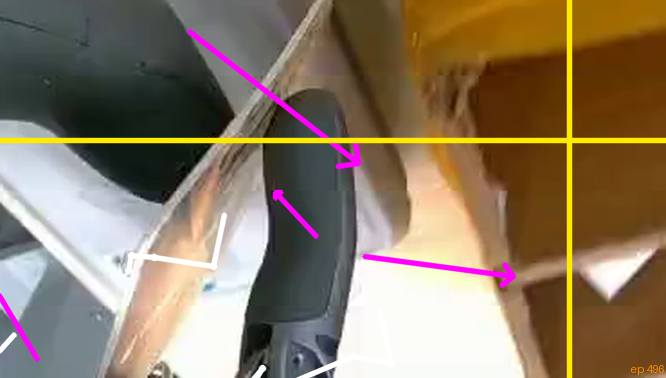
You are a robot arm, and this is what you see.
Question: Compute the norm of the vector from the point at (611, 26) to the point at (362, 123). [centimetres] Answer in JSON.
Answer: {"estimate_cm": 7.3}

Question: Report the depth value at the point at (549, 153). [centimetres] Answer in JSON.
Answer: {"estimate_cm": 13.7}

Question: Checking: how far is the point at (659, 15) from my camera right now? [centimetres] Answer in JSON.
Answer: {"estimate_cm": 11.6}

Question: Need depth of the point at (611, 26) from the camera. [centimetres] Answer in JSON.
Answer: {"estimate_cm": 11.7}

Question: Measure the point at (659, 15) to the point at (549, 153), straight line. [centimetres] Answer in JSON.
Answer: {"estimate_cm": 2.9}

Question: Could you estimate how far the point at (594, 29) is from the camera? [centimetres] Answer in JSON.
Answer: {"estimate_cm": 11.8}

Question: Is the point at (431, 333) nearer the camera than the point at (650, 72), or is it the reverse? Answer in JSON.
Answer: {"estimate": "point at (650, 72)"}

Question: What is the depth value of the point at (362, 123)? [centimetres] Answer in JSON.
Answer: {"estimate_cm": 18.2}

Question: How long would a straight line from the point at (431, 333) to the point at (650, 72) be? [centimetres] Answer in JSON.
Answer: {"estimate_cm": 17.6}

